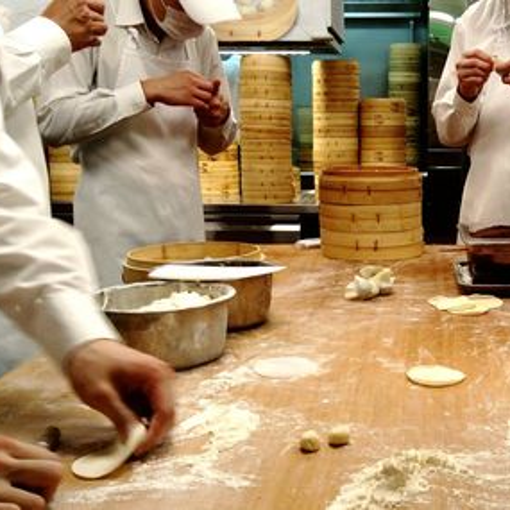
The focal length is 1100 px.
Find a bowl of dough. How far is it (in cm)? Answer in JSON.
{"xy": [170, 319], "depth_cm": 190.9}
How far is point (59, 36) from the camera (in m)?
2.651
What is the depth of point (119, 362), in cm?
165.8
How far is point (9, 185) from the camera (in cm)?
181.4
